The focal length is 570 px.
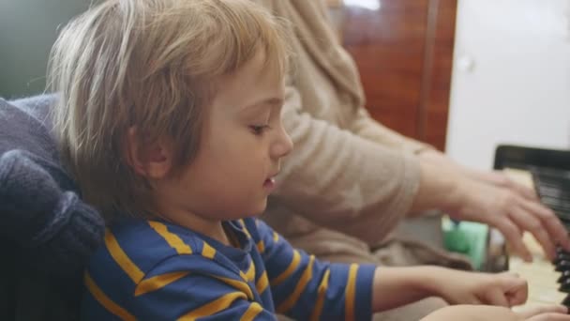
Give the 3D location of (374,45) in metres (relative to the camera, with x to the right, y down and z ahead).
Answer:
(0.46, -0.59, 2.91)

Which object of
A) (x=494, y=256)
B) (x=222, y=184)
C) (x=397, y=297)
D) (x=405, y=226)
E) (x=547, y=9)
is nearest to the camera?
(x=222, y=184)

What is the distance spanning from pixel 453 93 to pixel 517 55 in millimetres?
340

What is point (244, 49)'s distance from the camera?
20.0 inches

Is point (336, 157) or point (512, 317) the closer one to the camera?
point (512, 317)

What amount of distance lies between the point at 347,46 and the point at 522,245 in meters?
2.33

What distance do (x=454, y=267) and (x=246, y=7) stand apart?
2.04ft

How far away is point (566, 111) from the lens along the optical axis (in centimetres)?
261

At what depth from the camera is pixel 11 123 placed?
1.57 feet

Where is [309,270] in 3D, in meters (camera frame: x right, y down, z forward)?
(0.03, 0.14, 0.71)

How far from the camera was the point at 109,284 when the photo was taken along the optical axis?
1.53 feet

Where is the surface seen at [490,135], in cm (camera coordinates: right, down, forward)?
(101, -12, 279)

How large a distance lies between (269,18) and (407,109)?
8.04 feet

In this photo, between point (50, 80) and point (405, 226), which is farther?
point (405, 226)

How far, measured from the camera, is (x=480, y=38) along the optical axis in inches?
107

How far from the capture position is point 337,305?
0.70 metres

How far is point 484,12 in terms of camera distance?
8.81 ft

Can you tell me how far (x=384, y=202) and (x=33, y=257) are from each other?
1.67 ft

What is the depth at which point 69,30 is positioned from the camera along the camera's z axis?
21.7 inches

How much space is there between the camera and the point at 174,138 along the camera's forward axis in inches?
19.5

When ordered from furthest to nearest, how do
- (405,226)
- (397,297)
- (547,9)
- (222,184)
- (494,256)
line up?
(547,9) → (405,226) → (494,256) → (397,297) → (222,184)

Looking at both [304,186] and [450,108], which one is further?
[450,108]

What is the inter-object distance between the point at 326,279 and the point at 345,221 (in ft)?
0.40
